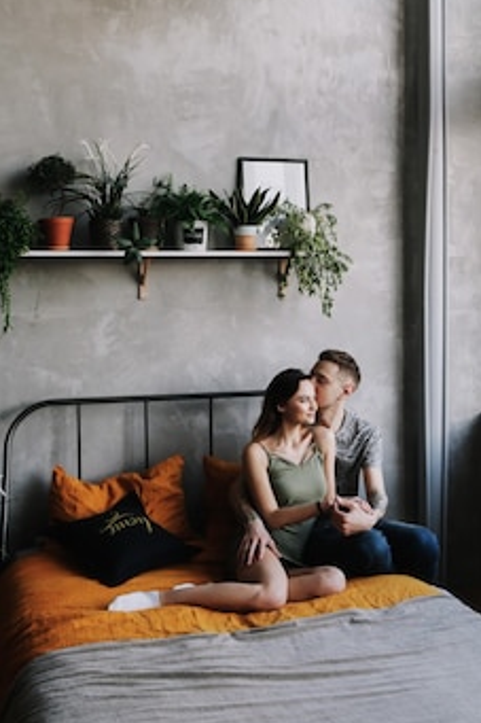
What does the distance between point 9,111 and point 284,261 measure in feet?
4.68

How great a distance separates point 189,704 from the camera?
2.53m

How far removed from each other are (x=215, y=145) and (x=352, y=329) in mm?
1141

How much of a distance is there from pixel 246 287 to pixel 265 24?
1.28m

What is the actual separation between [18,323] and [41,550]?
3.22 ft

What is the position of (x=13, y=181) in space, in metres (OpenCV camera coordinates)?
(-1.00, -0.80, 3.97)

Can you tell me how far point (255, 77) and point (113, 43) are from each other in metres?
0.69

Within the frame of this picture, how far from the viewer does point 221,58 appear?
416 centimetres

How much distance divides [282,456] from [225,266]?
106 cm

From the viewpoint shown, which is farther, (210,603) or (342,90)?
(342,90)

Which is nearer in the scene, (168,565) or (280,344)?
(168,565)

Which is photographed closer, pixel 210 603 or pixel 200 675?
pixel 200 675

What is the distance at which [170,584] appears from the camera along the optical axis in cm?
353

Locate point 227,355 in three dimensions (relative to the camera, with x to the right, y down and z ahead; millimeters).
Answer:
(-58, -36, 4309)

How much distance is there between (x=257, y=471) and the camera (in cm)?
359

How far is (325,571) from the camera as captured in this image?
3.39 m

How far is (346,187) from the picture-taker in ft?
14.4

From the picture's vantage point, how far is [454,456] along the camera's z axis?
465cm

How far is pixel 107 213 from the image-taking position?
3925mm

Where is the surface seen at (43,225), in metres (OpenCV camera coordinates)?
(-0.84, -0.59, 3.85)

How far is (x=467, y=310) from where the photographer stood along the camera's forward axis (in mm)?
4579

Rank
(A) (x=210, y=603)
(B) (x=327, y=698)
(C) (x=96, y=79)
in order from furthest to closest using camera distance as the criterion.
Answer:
(C) (x=96, y=79), (A) (x=210, y=603), (B) (x=327, y=698)

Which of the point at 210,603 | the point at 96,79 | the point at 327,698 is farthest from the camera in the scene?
the point at 96,79
